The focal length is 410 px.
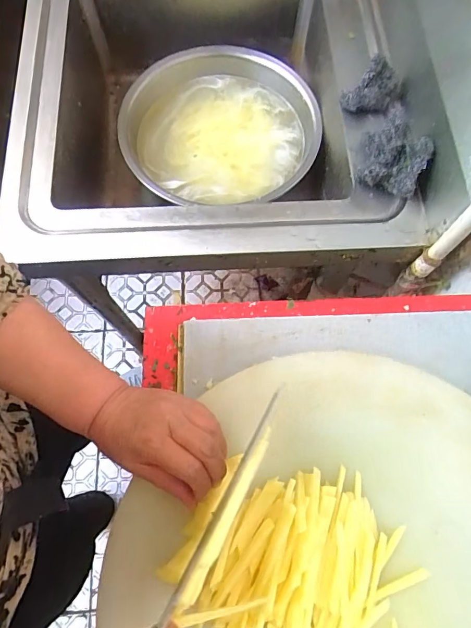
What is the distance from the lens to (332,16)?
0.717 m

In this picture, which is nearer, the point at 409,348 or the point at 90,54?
the point at 409,348

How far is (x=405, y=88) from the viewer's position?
0.588 metres

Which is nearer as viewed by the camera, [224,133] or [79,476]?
[224,133]

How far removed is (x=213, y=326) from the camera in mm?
446

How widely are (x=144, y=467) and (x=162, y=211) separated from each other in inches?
13.10

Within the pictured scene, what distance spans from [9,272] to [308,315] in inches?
11.57

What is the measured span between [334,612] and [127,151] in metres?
0.697

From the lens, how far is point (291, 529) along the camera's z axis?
0.334 m

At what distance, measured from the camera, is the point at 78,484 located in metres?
1.141

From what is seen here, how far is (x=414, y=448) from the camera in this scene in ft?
1.260

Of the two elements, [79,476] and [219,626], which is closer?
[219,626]

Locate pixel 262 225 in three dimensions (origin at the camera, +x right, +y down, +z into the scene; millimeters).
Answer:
(35, -117, 538)

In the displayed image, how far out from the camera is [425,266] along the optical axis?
0.541 meters

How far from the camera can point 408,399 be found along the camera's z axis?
0.398 m

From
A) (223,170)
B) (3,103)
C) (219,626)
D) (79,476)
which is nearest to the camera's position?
(219,626)

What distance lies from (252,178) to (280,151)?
0.231 ft

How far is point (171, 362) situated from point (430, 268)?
360 millimetres

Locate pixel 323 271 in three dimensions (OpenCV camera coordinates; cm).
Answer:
(15.4, -7.5, 72.0)

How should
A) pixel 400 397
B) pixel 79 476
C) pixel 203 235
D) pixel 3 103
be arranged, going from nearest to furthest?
pixel 400 397 < pixel 203 235 < pixel 79 476 < pixel 3 103

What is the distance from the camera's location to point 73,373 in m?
0.358

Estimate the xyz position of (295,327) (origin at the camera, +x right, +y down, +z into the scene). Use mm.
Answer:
(65, 14, 444)

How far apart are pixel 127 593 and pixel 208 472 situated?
129mm
